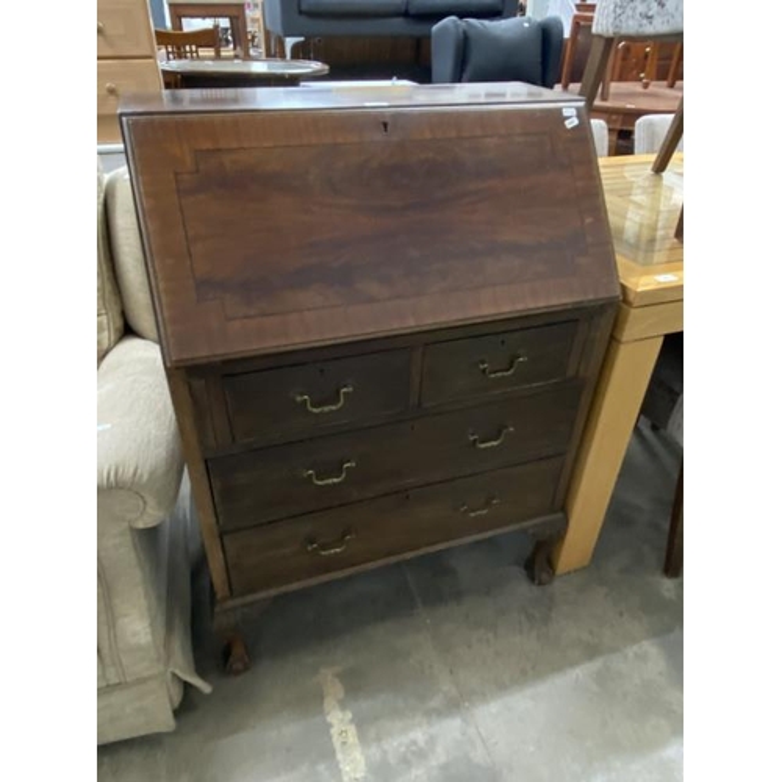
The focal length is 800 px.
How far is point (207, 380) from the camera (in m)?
1.168
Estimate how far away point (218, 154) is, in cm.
117.6
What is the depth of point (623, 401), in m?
1.507
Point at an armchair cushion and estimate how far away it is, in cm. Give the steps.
Pixel: (105, 280)
Endpoints: (99, 160), (99, 365)
Size in the image = 365 - 160 = 205 px
Physical size ≈ 37.9 cm
Depth = focal length * physical size / size in the image = 800 * 37.9 / 205 = 147.9 cm
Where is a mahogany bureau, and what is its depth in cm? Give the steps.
Pixel: (374, 318)
Endpoints: (360, 566), (383, 88)
Size in the image = sqrt((383 - 360)^2 + (566 - 88)^2) = 479 px
Physical size ≈ 76.2 cm
Depth = focal length * physical size / size in the image = 800 * 76.2 / 479 = 127.3 cm
